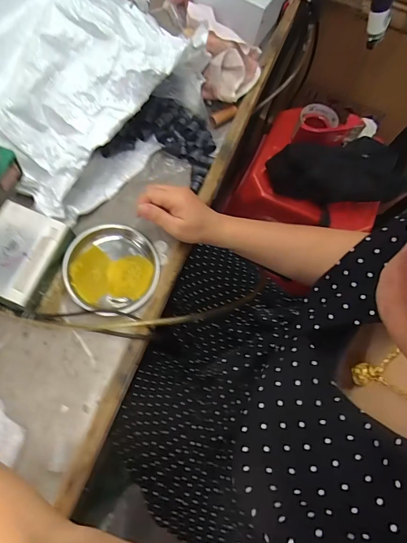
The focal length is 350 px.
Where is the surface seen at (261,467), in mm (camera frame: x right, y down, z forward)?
(31, 113, 213)

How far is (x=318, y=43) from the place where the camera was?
73.5 cm

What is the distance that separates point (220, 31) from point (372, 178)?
389mm

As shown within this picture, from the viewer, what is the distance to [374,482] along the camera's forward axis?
199 millimetres

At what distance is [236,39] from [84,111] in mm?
284

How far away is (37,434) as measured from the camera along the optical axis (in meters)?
0.42

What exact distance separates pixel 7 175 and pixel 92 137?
0.16 metres

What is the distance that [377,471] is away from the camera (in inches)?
7.92

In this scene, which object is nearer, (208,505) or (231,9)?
(208,505)

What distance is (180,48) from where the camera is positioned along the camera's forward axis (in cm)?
43.7

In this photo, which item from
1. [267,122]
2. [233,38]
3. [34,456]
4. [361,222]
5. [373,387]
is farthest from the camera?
[267,122]

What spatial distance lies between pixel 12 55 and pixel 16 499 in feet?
1.82

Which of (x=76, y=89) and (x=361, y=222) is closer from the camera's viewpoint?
(x=76, y=89)

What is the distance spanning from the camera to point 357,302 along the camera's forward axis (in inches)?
10.69

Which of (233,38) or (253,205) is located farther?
(253,205)

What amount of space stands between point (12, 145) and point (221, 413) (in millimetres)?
441

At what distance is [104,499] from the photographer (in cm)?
90.0

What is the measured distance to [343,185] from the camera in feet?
2.34

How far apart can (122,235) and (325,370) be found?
13.41 inches

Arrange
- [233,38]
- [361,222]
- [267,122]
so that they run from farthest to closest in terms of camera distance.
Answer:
1. [267,122]
2. [361,222]
3. [233,38]

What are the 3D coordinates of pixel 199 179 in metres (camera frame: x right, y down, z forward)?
(-0.011, -0.143, 0.536)

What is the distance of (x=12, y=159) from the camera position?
0.30 m

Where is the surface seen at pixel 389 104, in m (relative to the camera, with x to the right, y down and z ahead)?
(0.423, -0.391, 0.863)
